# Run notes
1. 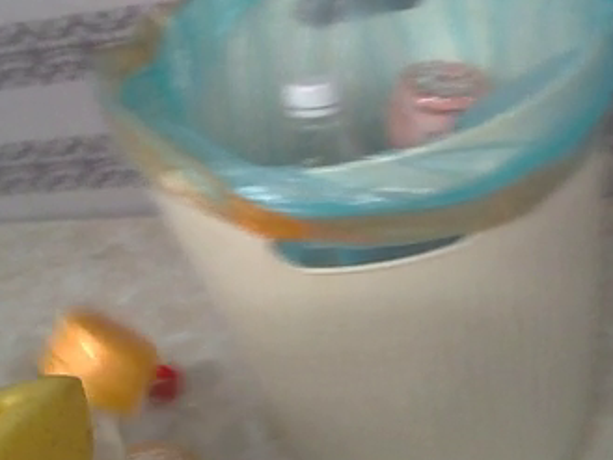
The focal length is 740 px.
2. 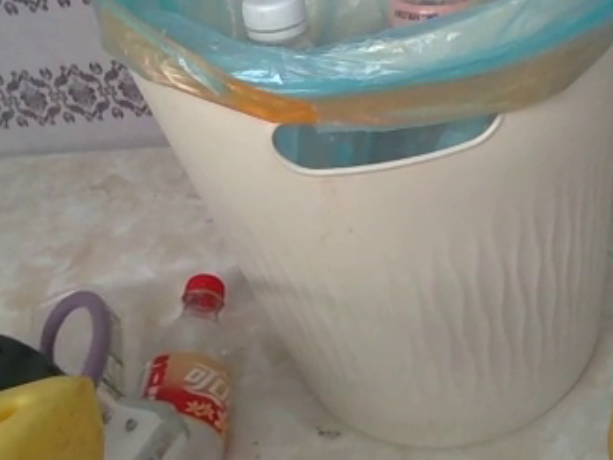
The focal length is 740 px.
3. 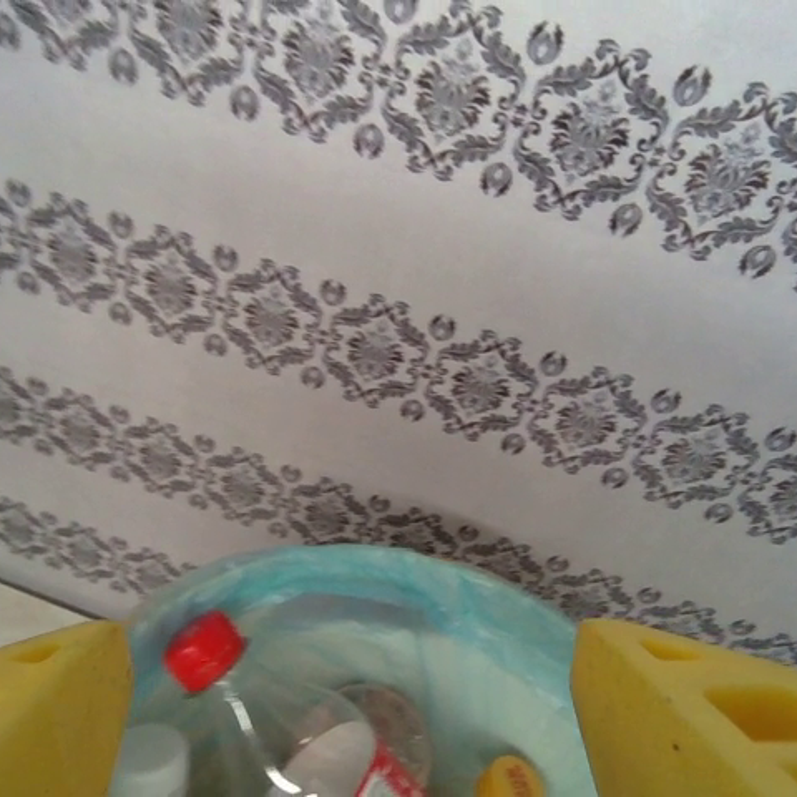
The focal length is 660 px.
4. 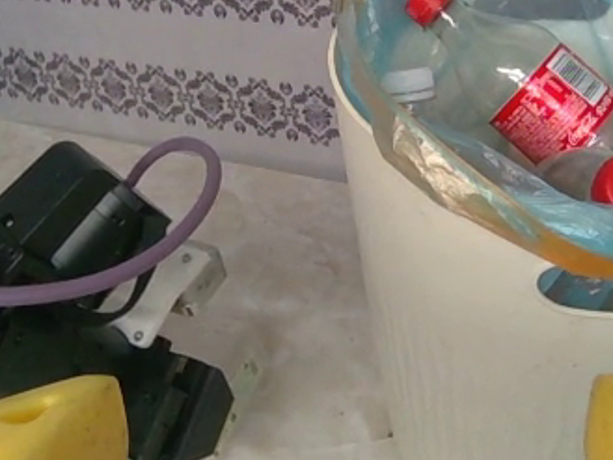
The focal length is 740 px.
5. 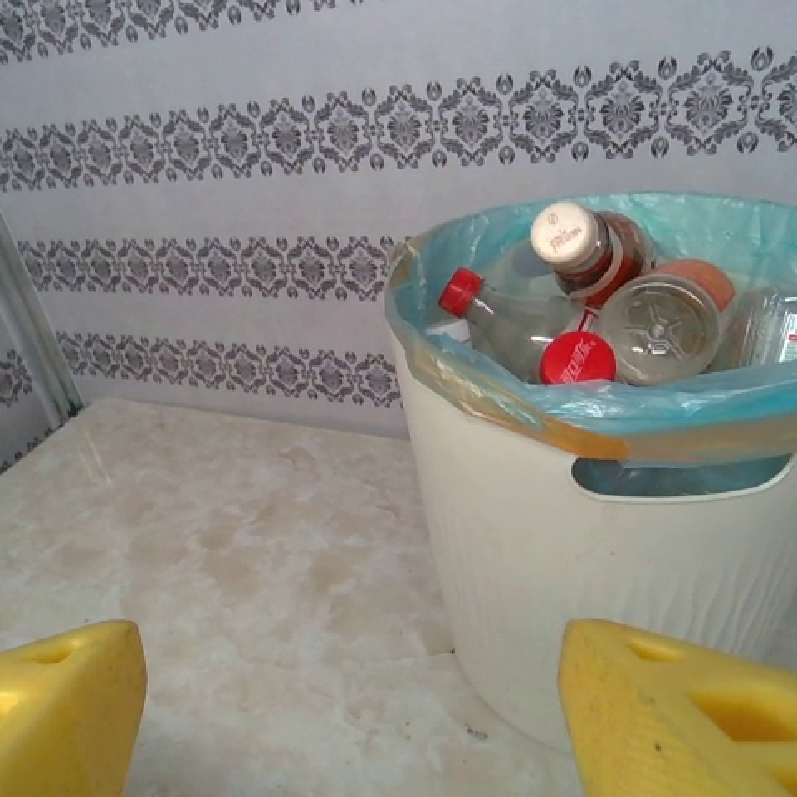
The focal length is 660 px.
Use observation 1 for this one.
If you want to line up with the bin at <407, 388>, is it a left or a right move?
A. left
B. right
B
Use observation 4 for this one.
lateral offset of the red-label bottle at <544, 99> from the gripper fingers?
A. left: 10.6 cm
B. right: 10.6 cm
B
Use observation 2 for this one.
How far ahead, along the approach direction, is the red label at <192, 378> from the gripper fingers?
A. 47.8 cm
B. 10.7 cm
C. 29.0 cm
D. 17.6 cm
C
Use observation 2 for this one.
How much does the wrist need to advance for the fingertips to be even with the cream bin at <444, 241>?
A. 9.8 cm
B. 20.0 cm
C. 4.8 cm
B
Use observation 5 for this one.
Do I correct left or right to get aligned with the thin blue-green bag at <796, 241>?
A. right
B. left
A
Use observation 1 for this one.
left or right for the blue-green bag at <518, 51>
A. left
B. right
B
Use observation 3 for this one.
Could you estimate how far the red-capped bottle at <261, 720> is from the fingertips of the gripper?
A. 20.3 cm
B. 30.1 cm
A
